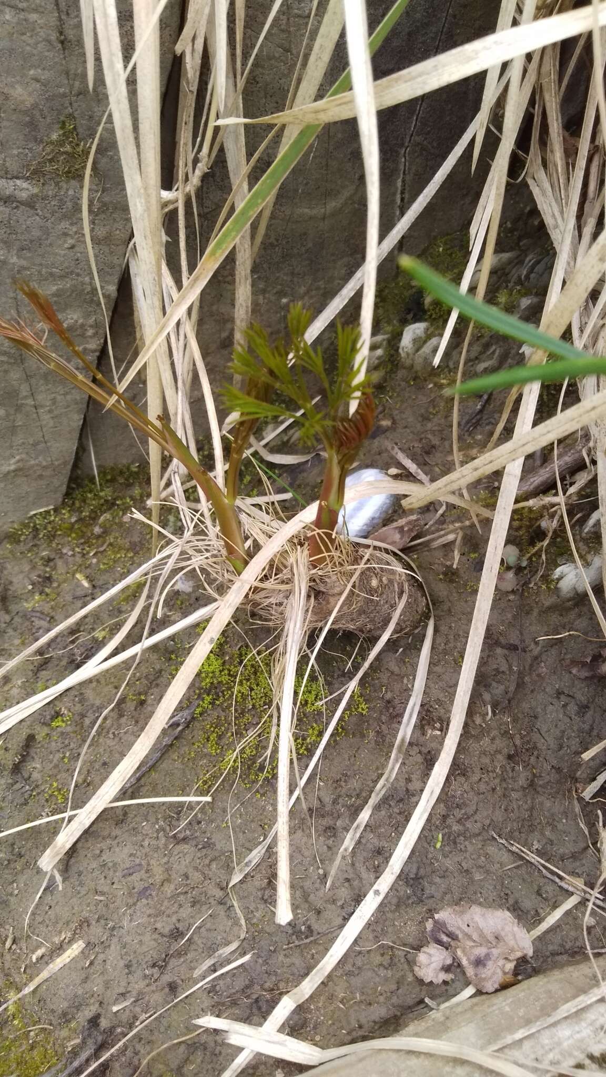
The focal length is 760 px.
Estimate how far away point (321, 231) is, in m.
0.47
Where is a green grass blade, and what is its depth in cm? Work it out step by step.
Position in the image: (486, 313)
Endpoints: (398, 260), (583, 359)
Size in the image = sqrt((583 - 398)^2 + (359 - 260)^2) = 210 px
True size ≈ 6.4 cm
Distance from the camera = focal length * true size / size in the image = 760 * 6.4 / 210 = 23.2 cm
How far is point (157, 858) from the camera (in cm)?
37.7
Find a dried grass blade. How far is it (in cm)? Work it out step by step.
Position in the image: (286, 725)
Endpoints: (279, 922), (299, 547)
Size in the image = sqrt((299 - 279)^2 + (922 - 547)^2) = 376 px
True size ≈ 17.7 cm
Distance from the camera = focal length * true size / size in the image = 760 * 17.7 / 376 = 35.8 cm
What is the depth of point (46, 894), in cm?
37.4
